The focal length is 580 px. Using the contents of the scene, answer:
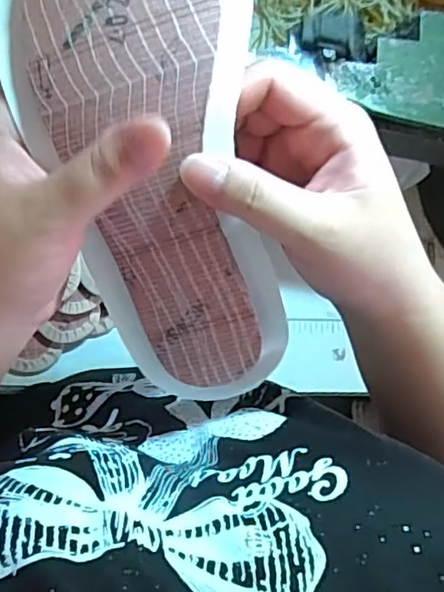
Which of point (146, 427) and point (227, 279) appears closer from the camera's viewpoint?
point (227, 279)

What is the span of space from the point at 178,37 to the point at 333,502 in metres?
0.18

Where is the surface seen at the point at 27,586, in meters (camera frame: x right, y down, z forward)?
(-0.060, 0.089, 0.173)

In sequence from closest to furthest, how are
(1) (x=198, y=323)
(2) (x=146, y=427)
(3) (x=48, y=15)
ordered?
1. (3) (x=48, y=15)
2. (1) (x=198, y=323)
3. (2) (x=146, y=427)

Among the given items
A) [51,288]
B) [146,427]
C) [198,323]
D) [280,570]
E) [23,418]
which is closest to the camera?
[280,570]

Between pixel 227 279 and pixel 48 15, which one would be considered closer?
pixel 48 15

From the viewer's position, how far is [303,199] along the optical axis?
9.23 inches

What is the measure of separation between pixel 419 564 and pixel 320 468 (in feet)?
0.15

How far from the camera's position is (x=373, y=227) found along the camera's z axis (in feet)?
0.80

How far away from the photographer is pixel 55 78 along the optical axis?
0.22m

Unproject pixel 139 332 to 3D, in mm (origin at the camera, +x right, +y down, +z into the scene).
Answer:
(-40, 18, 276)

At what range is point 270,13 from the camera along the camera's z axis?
50.7 centimetres

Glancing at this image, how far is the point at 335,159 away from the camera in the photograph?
24.3 cm

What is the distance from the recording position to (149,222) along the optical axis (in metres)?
0.24

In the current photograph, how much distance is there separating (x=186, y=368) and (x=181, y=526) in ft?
0.29

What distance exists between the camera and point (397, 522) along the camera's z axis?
206mm

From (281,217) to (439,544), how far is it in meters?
0.13

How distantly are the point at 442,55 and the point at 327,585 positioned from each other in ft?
0.94

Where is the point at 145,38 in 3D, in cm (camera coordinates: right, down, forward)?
(-2.9, -9.6, 21.7)

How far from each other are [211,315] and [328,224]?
0.07m

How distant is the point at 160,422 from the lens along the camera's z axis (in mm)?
321

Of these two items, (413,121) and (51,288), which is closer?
(51,288)

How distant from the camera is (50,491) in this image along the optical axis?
206 millimetres
